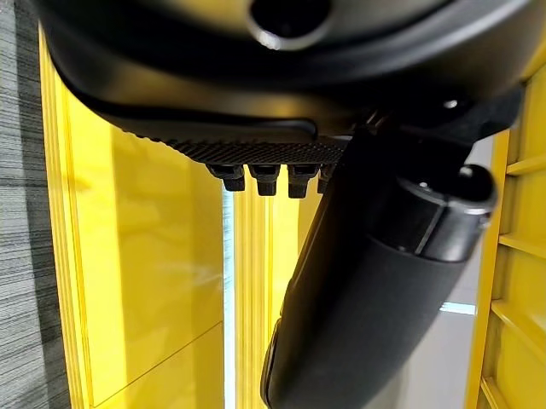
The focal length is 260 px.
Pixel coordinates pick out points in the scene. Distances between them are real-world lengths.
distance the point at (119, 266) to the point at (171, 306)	7.4 inches.
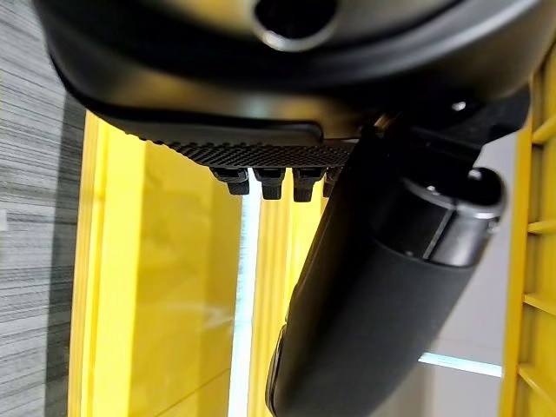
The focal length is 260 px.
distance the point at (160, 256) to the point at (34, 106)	14.5 inches.
